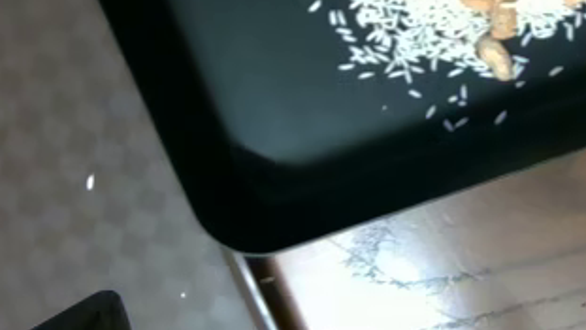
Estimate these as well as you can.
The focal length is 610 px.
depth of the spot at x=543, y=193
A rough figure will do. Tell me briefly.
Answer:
The camera sees the spot at x=543, y=193 at a depth of 26 cm.
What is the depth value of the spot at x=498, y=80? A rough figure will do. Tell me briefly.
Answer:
The spot at x=498, y=80 has a depth from the camera of 25 cm.
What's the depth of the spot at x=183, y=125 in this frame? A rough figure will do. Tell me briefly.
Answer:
In this image, the depth of the spot at x=183, y=125 is roughly 25 cm.
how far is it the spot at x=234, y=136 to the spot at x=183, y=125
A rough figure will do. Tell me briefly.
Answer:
The Euclidean distance from the spot at x=234, y=136 to the spot at x=183, y=125 measures 3 cm.
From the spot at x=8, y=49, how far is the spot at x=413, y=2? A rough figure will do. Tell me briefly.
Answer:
The 3D distance between the spot at x=8, y=49 and the spot at x=413, y=2 comes to 18 cm.
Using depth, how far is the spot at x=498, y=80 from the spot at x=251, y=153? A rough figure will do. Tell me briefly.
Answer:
From the spot at x=498, y=80 to the spot at x=251, y=153 it is 11 cm.
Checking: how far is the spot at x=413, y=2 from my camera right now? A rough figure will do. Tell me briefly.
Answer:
The spot at x=413, y=2 appears at a camera distance of 24 cm.
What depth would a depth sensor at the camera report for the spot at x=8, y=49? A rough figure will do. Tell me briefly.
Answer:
The spot at x=8, y=49 lies at roughly 28 cm from the camera.
